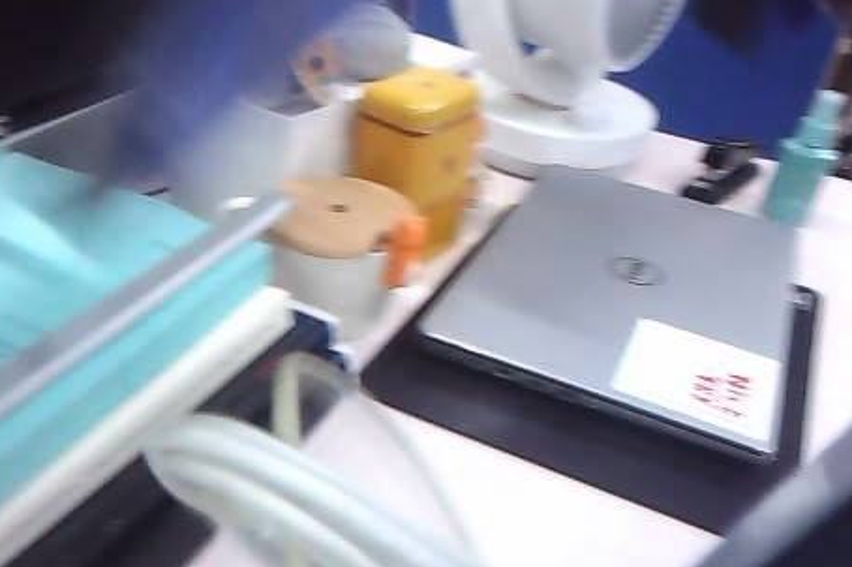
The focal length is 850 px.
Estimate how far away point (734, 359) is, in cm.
56.5
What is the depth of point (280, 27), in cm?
10.8
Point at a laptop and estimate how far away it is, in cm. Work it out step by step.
Pixel: (631, 301)
Edges: (475, 253), (787, 347)
Apparent span = sqrt((787 - 475)**2 + (347 - 253)**2) = 326 px
Physical span ~ 22.8 cm
Distance = focal length * physical span / apparent span = 850 * 22.8 / 326 = 59.4 cm
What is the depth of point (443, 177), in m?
0.638
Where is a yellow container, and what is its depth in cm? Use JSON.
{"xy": [417, 132], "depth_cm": 58.6}
